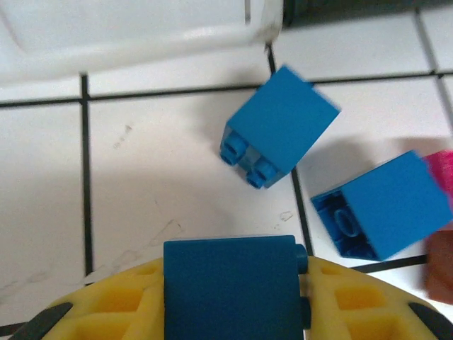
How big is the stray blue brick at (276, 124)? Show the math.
Physical span: about 4.7 cm
Endpoints: (240, 166), (311, 86)
Span in pixels = sqrt((311 - 240)^2 + (166 - 86)^2) = 107 px
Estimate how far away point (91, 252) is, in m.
0.122
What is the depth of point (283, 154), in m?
0.110
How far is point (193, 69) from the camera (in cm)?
15.0
